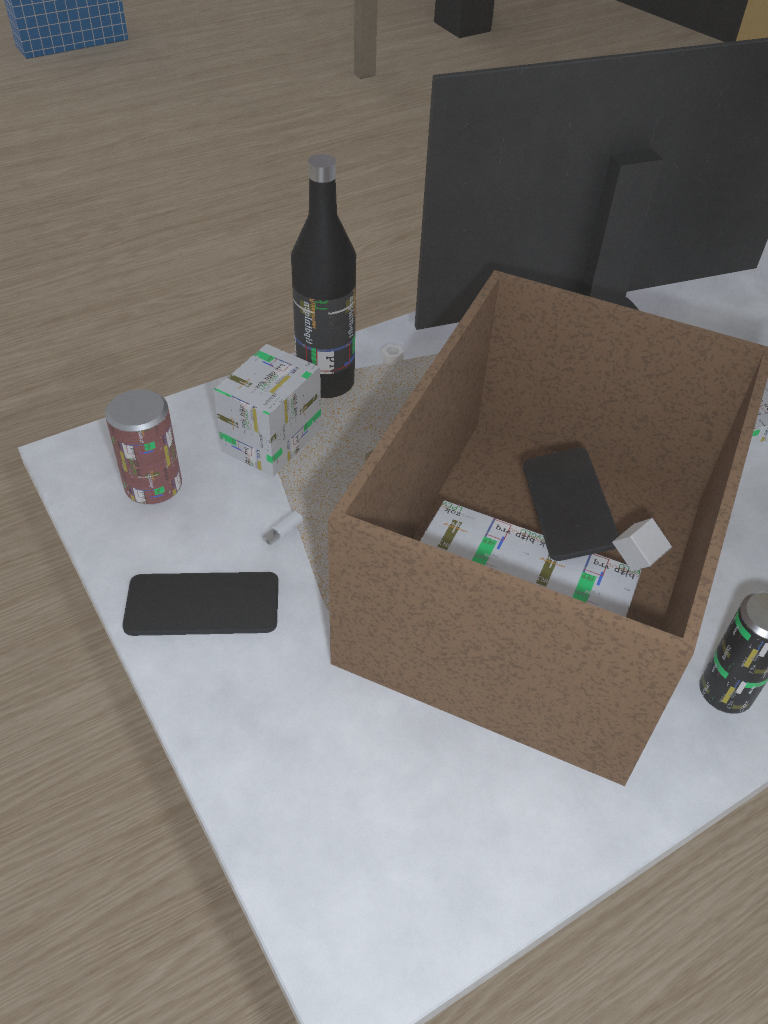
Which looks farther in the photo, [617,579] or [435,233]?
[435,233]

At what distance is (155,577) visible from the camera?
0.966 meters

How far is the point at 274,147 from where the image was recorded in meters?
2.904

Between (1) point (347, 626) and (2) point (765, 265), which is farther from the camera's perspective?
(2) point (765, 265)

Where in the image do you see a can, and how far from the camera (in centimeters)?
(144,446), 97.3 centimeters

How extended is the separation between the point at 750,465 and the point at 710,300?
1.131ft

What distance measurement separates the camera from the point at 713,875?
1.409m

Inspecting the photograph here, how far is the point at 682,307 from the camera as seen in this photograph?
133.7 cm

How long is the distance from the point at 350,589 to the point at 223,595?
0.203 meters

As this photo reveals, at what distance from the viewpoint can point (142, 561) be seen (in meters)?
0.990

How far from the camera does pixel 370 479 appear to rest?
2.586 feet

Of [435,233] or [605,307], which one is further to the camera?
[435,233]

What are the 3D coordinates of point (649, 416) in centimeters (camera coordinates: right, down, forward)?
(29.8, -10.7, 102.7)

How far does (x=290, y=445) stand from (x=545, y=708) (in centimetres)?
45.3

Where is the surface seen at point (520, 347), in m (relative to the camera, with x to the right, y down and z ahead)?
(0.155, -0.186, 1.038)

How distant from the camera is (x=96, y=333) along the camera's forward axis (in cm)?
224.5

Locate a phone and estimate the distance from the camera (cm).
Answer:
(201, 603), 94.5 cm

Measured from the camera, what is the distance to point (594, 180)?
107.2 centimetres

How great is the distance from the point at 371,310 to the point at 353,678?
1.597 m
